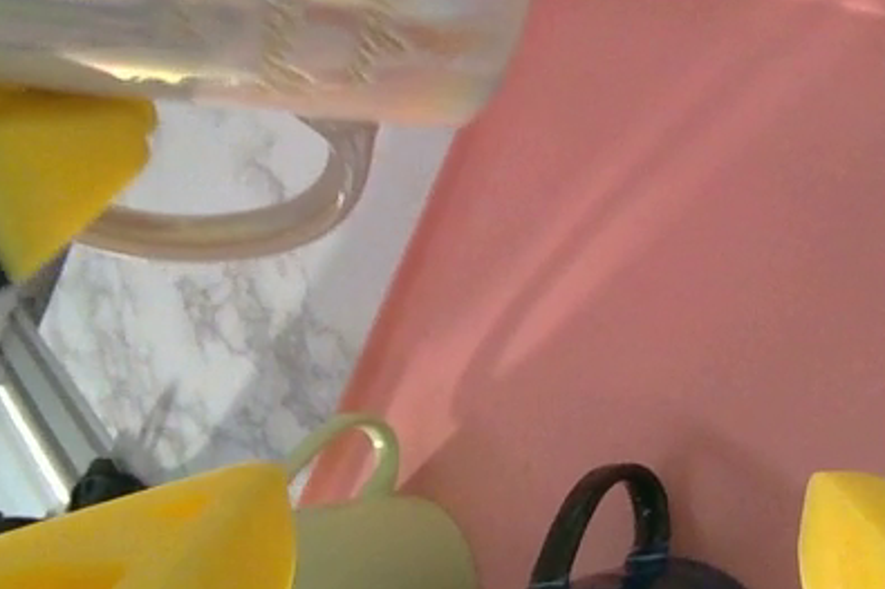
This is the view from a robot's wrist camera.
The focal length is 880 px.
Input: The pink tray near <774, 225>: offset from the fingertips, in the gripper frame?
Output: You'd move 8.1 cm to the right, 8.0 cm down and 21.4 cm forward.
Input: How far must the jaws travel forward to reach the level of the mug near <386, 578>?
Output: Still 17.1 cm.
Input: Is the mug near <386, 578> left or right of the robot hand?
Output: That's left.
